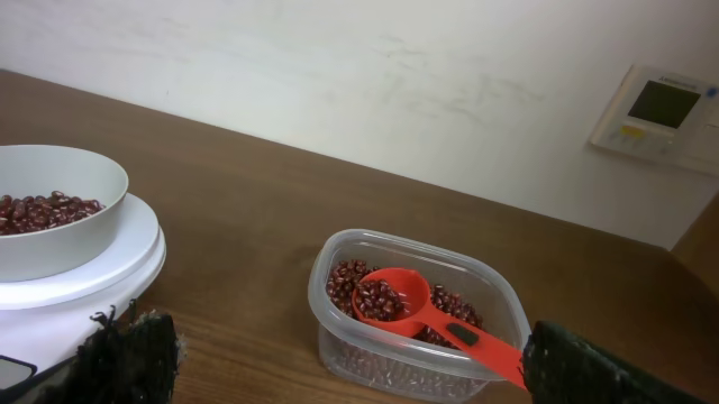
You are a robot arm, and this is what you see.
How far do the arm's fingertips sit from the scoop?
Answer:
About 6.3 in.
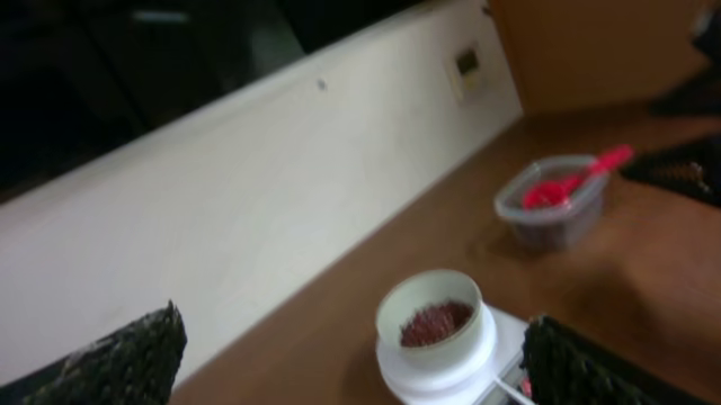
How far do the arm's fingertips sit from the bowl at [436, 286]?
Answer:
About 14.7 in.
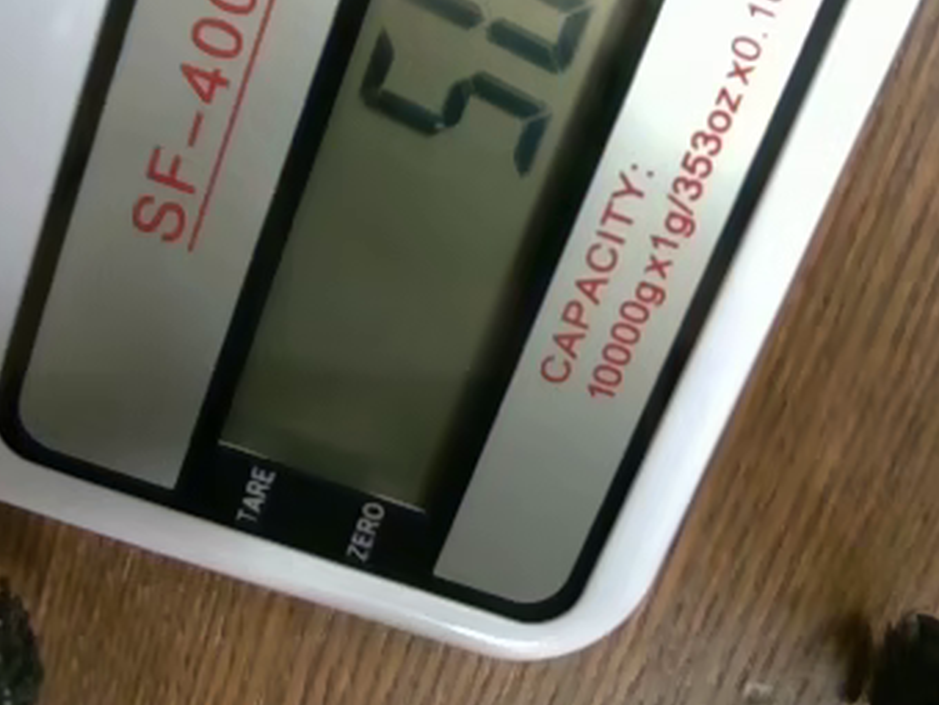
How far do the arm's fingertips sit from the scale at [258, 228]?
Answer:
About 2.0 in.
